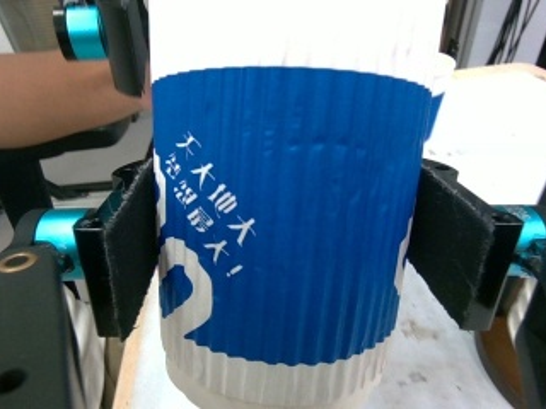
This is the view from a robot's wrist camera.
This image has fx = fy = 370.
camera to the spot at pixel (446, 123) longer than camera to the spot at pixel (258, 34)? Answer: yes
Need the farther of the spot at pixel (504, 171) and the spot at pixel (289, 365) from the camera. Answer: spot at pixel (504, 171)
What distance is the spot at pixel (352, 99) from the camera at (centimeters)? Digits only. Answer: 6.8
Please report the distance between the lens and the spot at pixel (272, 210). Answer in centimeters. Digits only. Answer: 7.0
